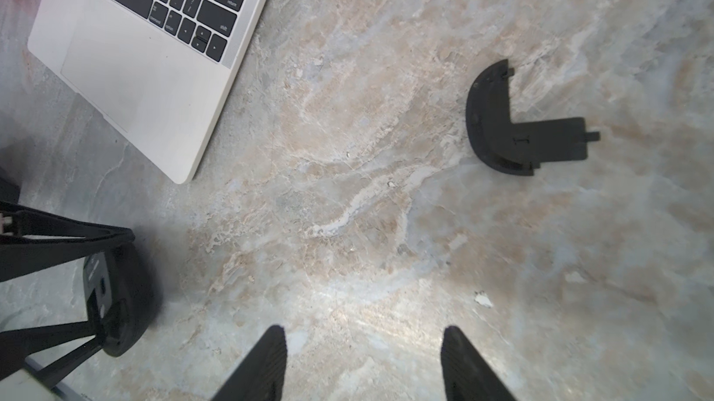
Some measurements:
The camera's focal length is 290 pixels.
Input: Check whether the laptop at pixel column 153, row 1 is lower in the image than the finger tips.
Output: No.
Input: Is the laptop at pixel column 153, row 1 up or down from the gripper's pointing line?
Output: To aim directly at the laptop at pixel column 153, row 1, the end effector must shift, in its own frame, up.
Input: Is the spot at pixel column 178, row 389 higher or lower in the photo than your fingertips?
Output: In the photo, the spot at pixel column 178, row 389 appears lower than the fingertips.
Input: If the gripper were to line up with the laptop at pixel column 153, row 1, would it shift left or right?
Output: The laptop at pixel column 153, row 1 lies to the gripper's left.
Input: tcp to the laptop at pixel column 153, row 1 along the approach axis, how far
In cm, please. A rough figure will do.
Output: To be level with the laptop at pixel column 153, row 1, the gripper must still advance 23 cm.
